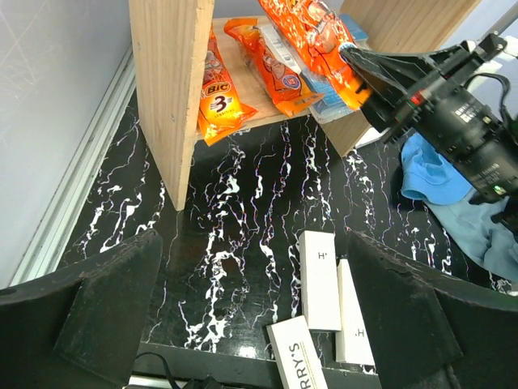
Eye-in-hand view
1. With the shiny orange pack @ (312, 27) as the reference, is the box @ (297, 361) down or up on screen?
Down.
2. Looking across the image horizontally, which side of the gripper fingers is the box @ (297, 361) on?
Right.
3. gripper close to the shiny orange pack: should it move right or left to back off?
Left.
